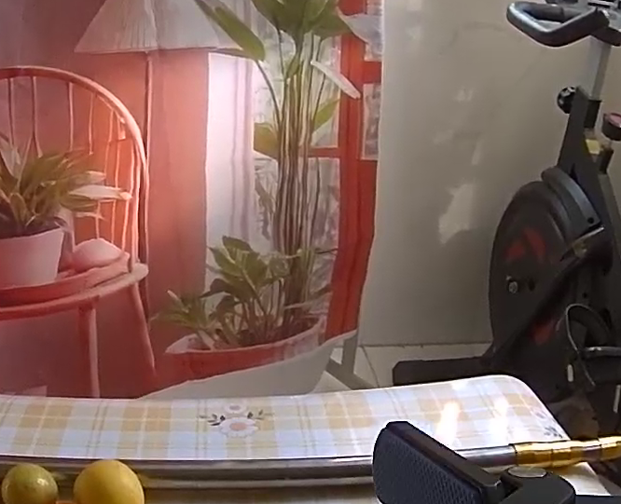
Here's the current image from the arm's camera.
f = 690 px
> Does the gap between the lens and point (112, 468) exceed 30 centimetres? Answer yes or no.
yes
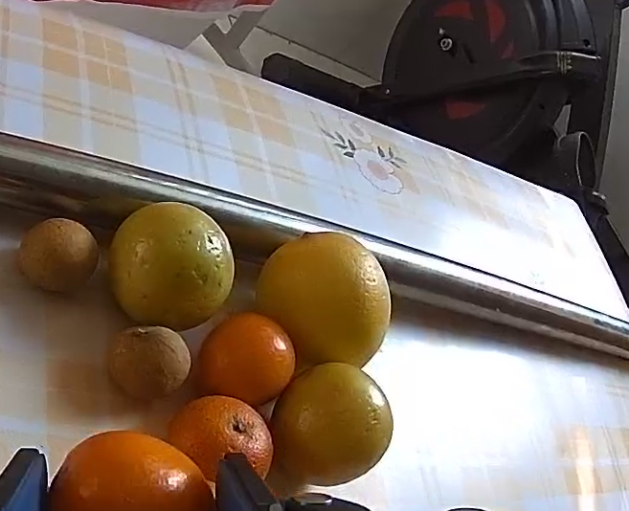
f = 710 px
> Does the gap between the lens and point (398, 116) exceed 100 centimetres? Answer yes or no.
yes
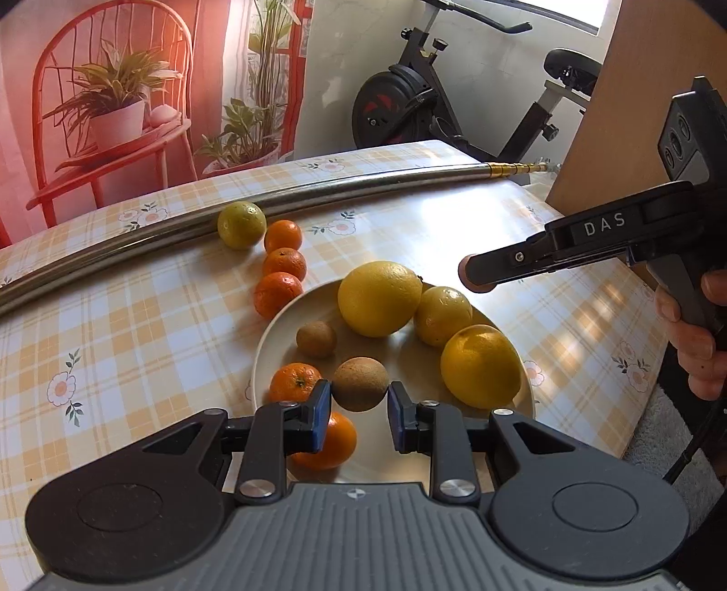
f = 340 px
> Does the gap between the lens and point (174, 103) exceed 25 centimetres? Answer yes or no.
yes
